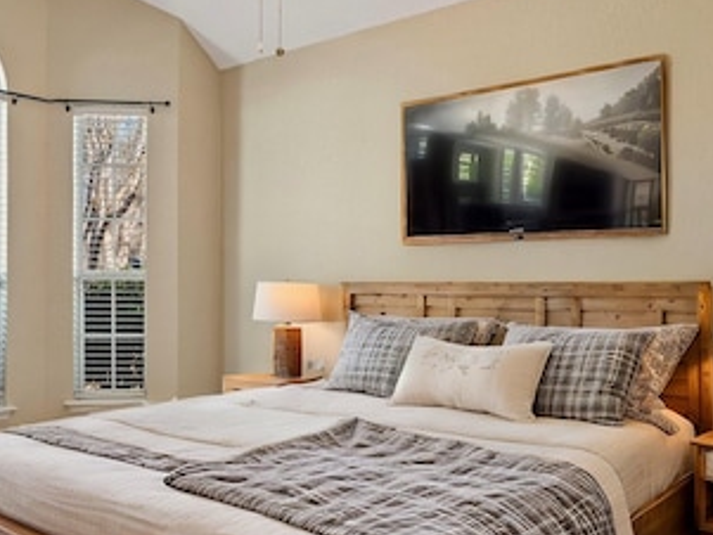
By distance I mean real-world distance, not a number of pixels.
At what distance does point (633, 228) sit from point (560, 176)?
0.46m

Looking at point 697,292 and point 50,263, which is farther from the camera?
point 50,263

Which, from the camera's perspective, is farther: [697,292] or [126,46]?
[126,46]

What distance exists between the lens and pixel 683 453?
3.12 meters

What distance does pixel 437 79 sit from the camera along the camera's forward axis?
4.34 m

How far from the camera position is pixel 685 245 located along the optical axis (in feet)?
11.7

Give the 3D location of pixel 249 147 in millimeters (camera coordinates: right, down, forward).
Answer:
(-781, -857, 5274)

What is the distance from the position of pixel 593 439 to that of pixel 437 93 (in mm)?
2335

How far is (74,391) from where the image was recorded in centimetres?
500

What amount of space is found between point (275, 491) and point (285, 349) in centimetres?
264

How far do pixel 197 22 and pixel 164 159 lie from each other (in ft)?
3.21

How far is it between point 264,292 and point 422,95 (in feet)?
4.98

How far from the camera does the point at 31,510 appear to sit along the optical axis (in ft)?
7.28

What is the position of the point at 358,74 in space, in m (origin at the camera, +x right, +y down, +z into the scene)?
(0.00, -1.21, 4.68)

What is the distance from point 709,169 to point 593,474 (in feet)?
5.88

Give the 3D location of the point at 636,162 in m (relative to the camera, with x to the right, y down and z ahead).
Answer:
(1.34, -0.51, 3.69)

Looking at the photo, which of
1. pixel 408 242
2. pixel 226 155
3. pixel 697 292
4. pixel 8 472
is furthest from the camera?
pixel 226 155

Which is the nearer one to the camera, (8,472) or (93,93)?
(8,472)

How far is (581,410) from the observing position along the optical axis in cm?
303

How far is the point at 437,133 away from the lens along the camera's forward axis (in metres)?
4.32

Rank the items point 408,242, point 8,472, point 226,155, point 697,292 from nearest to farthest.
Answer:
point 8,472, point 697,292, point 408,242, point 226,155

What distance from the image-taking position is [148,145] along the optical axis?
16.8 ft

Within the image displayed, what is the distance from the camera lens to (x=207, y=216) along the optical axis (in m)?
5.33
